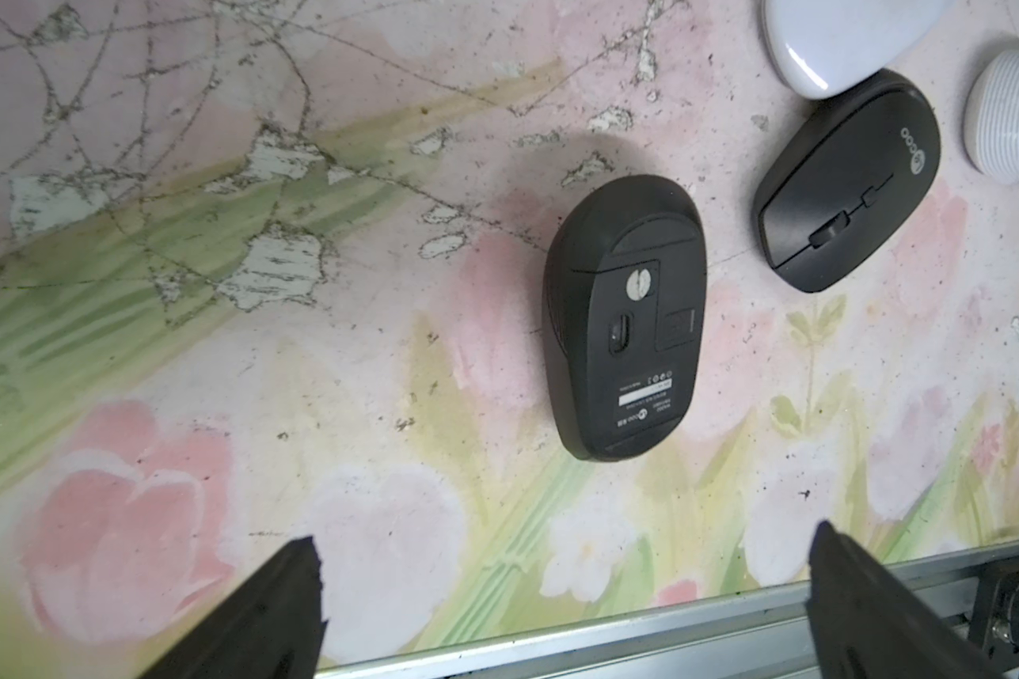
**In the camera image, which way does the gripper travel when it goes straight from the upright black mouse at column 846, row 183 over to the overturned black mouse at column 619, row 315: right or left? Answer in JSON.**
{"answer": "left"}

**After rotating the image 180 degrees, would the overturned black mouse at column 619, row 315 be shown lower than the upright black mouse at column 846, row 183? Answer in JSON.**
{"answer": "no"}

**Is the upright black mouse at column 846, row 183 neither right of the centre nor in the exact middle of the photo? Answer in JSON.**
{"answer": "no"}

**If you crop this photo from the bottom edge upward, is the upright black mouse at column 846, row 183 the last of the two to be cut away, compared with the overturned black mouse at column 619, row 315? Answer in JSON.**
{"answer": "yes"}

